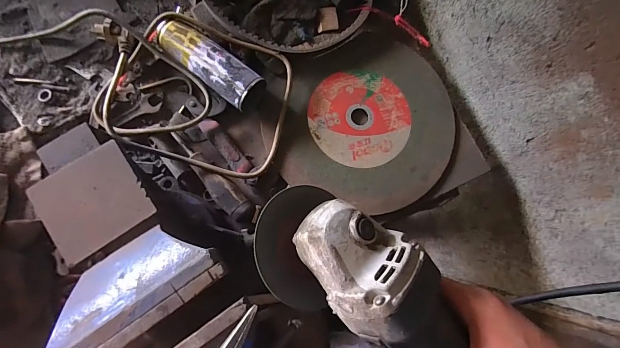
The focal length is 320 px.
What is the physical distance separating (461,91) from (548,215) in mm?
213

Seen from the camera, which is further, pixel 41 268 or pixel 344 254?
pixel 41 268

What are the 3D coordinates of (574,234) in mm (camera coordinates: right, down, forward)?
(341, 79, 412)

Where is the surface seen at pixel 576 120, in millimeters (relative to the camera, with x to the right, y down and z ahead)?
(286, -57, 343)

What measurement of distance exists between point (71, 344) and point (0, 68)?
41.8cm

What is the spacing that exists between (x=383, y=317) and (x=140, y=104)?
0.411 meters

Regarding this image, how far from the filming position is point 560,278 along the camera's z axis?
0.470m

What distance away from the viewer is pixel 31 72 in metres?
0.439

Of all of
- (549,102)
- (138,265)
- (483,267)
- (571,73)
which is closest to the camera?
(138,265)

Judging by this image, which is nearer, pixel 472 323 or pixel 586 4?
pixel 472 323

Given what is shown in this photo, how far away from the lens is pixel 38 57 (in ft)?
1.441

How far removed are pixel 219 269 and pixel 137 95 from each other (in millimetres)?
324

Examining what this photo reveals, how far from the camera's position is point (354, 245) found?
0.729 ft

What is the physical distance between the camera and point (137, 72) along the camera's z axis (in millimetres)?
445

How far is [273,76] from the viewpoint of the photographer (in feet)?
1.492

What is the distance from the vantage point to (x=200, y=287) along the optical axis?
0.790ft

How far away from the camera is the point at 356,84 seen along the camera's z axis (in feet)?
1.519

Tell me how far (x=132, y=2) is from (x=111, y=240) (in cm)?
37.1

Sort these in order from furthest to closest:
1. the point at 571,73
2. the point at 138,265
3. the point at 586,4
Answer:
1. the point at 571,73
2. the point at 586,4
3. the point at 138,265

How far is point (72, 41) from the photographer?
0.446 metres

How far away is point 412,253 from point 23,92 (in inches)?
20.98

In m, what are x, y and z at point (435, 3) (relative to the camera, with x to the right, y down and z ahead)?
(0.179, -0.243, 0.455)

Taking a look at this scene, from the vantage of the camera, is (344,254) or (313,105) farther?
(313,105)
